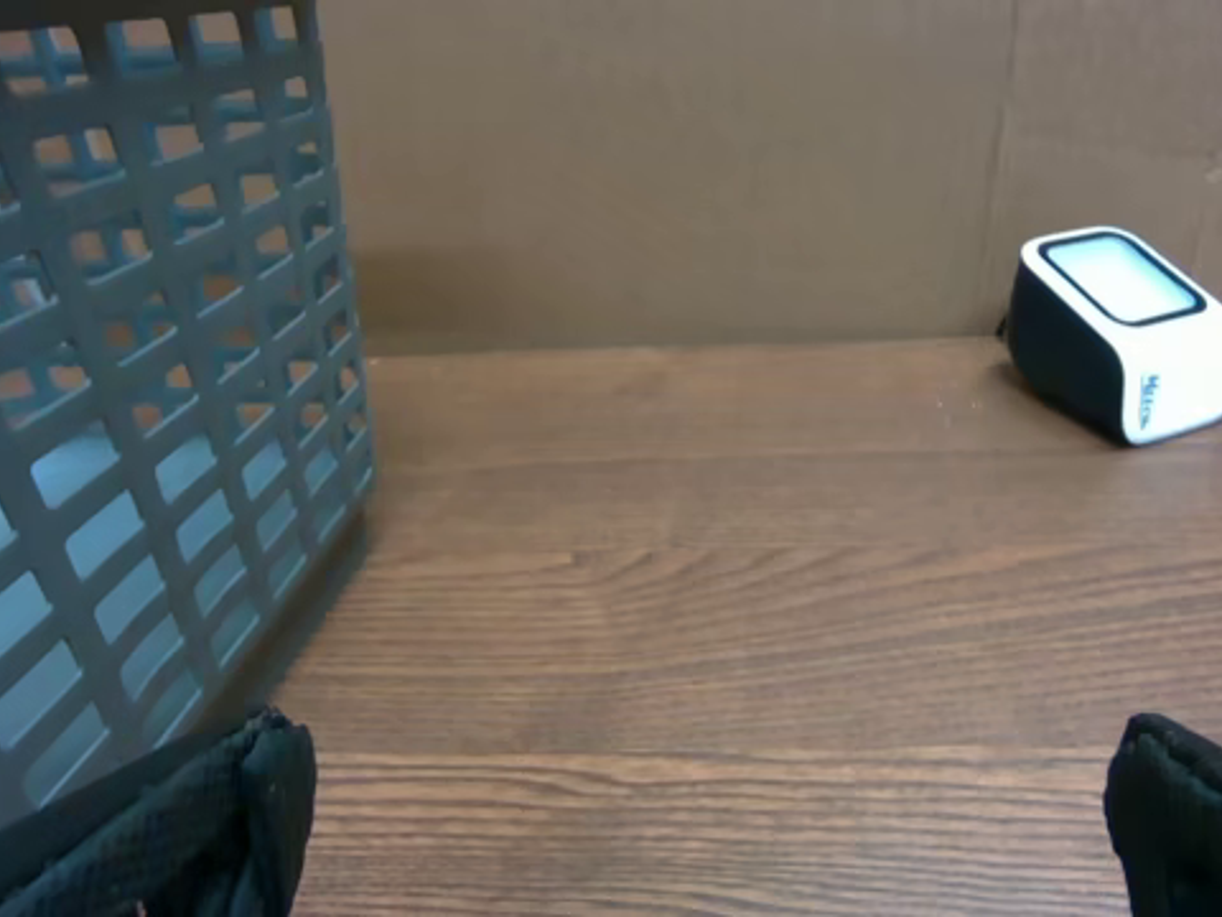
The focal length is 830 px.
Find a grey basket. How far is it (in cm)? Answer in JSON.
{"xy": [123, 434], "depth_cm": 22.8}
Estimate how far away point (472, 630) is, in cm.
36.4
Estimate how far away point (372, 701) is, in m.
0.330
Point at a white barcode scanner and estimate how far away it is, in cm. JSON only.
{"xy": [1118, 332], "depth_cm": 44.9}
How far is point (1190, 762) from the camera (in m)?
0.080
